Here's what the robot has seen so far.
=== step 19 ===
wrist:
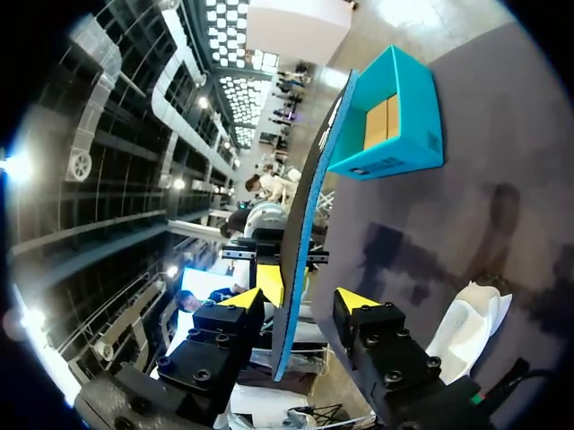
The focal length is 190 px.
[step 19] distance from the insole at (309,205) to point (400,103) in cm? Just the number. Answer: 32.9
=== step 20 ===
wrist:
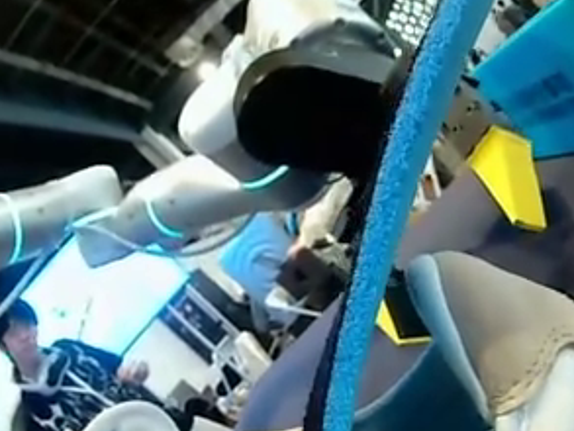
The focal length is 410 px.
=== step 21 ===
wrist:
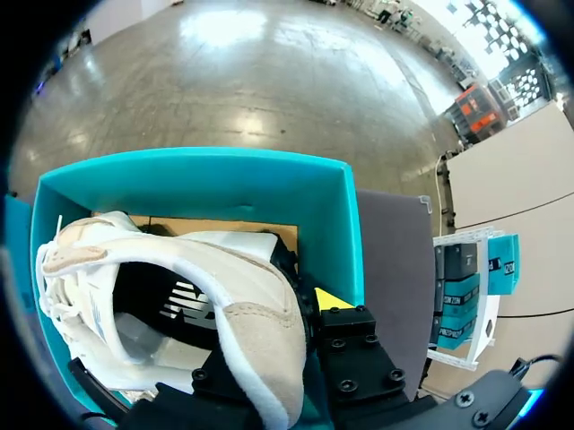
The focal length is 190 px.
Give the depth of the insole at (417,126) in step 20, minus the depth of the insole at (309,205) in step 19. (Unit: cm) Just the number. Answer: -2.9
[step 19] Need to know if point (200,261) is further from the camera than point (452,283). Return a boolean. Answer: True
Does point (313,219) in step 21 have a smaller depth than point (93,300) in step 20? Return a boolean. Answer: True
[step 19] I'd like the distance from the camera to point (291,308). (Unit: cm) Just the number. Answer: 9.7
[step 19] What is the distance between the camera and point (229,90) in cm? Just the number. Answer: 602.2
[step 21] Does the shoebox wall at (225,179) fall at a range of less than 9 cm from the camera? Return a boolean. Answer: False
